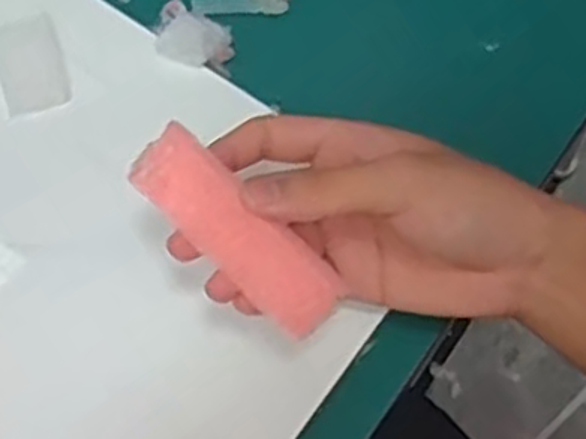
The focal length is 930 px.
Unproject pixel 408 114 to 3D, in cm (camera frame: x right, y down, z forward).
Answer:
(6.0, -5.4, 47.1)

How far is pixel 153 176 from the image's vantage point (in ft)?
1.148

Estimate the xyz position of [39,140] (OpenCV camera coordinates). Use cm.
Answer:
(-11.7, -3.8, 45.1)

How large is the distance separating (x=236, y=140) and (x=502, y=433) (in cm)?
84.8

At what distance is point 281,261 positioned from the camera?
1.139ft

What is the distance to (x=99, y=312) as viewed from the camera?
41.7cm

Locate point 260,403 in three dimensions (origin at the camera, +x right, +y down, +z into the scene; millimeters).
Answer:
(-12, 77, 398)

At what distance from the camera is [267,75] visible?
0.474 m

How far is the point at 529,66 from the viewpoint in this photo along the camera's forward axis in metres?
0.462

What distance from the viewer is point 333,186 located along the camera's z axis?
34.0 cm

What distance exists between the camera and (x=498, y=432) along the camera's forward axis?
3.690 feet

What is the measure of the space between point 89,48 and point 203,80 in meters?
0.059

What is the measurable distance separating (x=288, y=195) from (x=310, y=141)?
44 millimetres

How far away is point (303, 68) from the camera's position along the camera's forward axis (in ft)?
1.562

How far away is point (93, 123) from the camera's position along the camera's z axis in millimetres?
452
